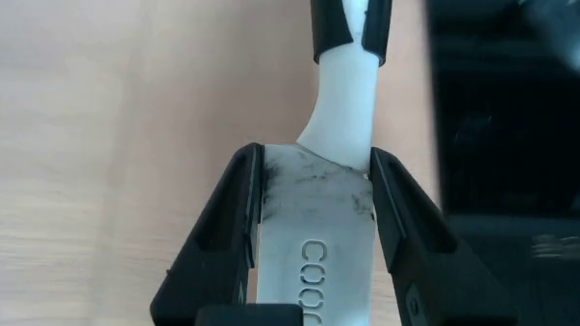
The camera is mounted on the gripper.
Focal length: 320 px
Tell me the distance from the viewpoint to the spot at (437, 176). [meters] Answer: About 0.219 meters
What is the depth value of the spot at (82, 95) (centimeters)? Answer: About 23.6 centimeters
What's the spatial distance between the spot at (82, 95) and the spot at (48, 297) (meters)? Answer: About 0.140 meters
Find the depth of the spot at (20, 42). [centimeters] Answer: About 24.8 centimeters
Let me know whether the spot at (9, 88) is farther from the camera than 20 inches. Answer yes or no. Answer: No
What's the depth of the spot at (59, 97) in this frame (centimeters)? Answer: About 23.5 centimeters
